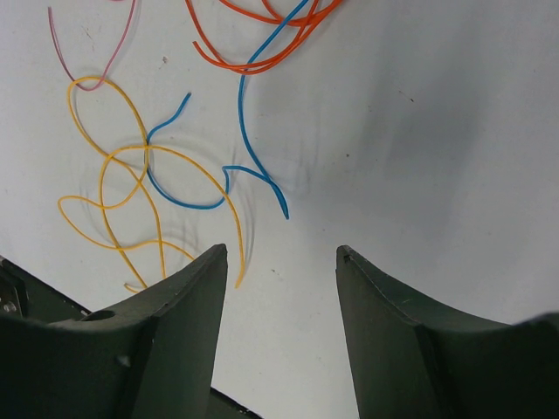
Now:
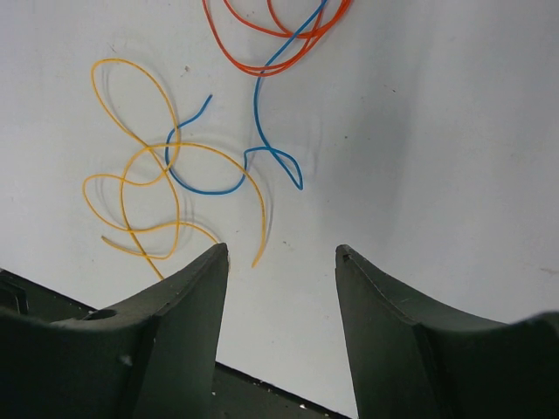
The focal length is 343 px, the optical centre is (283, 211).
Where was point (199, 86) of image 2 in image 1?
[178, 82]
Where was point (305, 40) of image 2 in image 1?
[298, 28]
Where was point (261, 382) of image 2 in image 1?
[248, 411]
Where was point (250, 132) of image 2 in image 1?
[235, 140]
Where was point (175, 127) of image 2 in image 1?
[154, 128]
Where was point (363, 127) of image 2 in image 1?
[369, 144]
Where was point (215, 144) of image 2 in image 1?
[196, 151]
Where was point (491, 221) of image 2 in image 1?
[530, 278]
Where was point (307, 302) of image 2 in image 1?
[296, 338]
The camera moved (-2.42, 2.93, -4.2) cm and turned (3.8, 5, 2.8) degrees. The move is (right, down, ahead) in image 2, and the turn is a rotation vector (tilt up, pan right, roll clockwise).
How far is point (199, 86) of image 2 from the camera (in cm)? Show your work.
Same point in image 1: (178, 82)
Lens distortion: small
Without the rotation = (178, 82) rotated by (-3.8, -5, -2.8) degrees = (141, 110)
Shift in x = 141 - 199 = -58 px
Pixels from centre = 141 - 283 = -142 px
Depth = (focal length · move right - pixels from centre · move ahead) / shift = (343 · (-2.42) - (-142) · (-4.2)) / (-58) = (-830.06 - 596.4) / (-58) = -1426.46 / (-58) = 24.6 cm
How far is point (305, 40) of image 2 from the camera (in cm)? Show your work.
Same point in image 1: (298, 28)
Lens distortion: small
Without the rotation = (298, 28) rotated by (-3.8, -5, -2.8) degrees = (260, 56)
Shift in x = 260 - 305 = -45 px
Pixels from centre = 260 - 283 = -23 px
Depth = (focal length · move right - pixels from centre · move ahead) / shift = (343 · (-2.42) - (-23) · (-4.2)) / (-45) = (-830.06 - 96.6) / (-45) = -926.66 / (-45) = 20.6 cm
